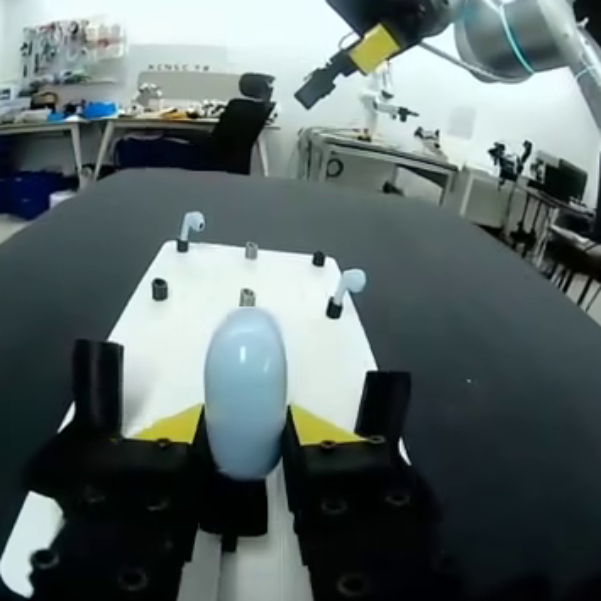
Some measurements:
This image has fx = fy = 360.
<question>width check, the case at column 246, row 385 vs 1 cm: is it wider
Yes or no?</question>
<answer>Yes.</answer>
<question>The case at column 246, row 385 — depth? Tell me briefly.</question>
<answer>Looks like 9.2 cm.</answer>
